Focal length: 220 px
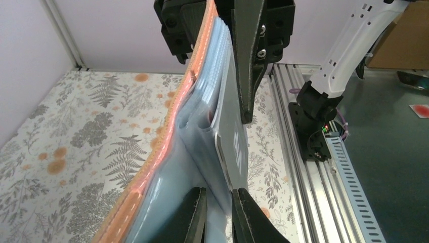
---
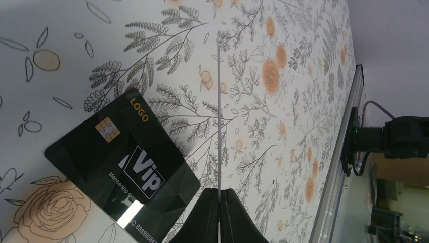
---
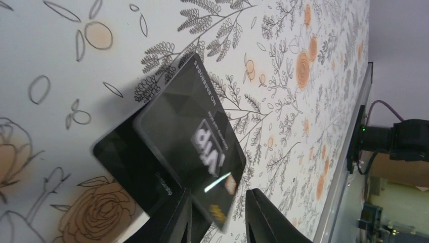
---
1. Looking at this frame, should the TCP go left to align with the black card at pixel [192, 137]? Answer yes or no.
yes
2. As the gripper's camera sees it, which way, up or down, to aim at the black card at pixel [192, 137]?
Nudge it up.
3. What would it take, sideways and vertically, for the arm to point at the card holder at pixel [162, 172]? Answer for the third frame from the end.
You'd go 16 millimeters to the left and 32 millimeters up.
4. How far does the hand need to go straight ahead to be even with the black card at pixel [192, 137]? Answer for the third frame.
21 millimeters.
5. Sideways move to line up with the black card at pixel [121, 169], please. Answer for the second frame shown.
53 millimeters to the left, more or less.
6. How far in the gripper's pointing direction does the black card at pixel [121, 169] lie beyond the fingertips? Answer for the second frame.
Something like 22 millimeters.
